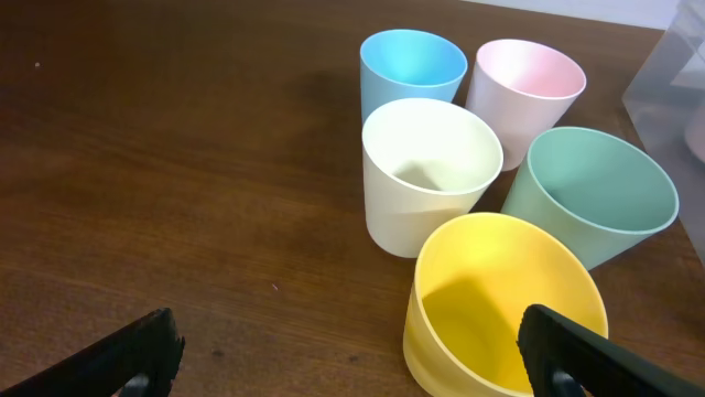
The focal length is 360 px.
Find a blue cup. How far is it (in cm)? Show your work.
Position in the image: (412, 62)
Endpoints: (361, 78), (464, 55)
Apparent span = √((464 − 361)² + (78 − 55)²) = 106 px
True span ≈ 7.7 cm
Distance from the camera = focal length × true span ÷ apparent span = 360 × 7.7 ÷ 106 = 26.2 cm
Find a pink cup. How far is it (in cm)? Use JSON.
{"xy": [537, 78], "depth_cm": 28.2}
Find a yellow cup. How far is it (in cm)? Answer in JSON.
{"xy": [496, 266], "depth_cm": 18.4}
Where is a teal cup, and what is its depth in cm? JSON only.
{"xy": [593, 192], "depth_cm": 23.0}
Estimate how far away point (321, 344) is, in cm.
20.7
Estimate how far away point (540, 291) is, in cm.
17.1
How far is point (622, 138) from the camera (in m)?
0.346
